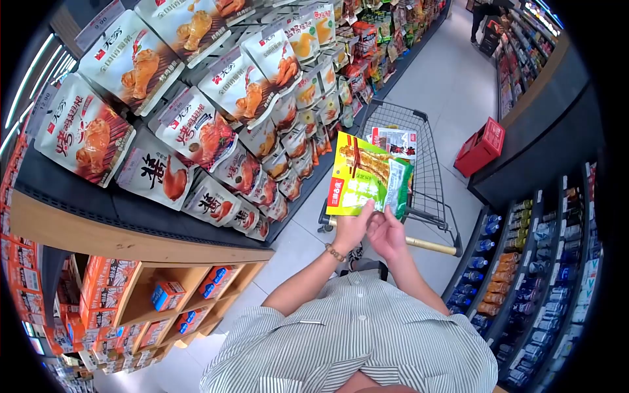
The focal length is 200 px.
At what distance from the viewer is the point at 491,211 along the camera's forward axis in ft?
3.872

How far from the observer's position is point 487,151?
101.3 cm

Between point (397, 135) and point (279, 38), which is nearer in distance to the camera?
point (279, 38)

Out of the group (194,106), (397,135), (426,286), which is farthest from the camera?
(397,135)

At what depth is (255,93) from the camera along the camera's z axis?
0.553 m

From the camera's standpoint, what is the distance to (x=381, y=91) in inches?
68.81

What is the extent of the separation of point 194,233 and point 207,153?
11.54 inches

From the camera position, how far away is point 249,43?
18.19 inches

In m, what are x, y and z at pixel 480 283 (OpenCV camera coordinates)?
(1.257, 0.605, 0.898)

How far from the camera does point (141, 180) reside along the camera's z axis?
0.436 metres

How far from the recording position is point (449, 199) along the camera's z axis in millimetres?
1358

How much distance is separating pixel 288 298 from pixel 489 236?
1748 mm

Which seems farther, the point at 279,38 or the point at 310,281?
the point at 279,38

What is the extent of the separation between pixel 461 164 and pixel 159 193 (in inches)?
86.90

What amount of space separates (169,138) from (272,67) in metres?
0.391

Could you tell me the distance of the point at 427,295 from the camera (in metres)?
0.379

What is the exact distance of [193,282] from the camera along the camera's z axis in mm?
729

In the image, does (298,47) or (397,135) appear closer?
(298,47)

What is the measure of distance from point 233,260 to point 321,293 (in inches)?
21.83

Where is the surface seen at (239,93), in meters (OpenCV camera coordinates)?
(-0.188, -0.307, 0.520)

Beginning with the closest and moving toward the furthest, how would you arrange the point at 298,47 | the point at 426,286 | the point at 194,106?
1. the point at 426,286
2. the point at 194,106
3. the point at 298,47

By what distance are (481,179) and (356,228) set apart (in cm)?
162.1

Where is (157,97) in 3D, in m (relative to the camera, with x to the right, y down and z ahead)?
(-0.338, -0.232, 0.333)
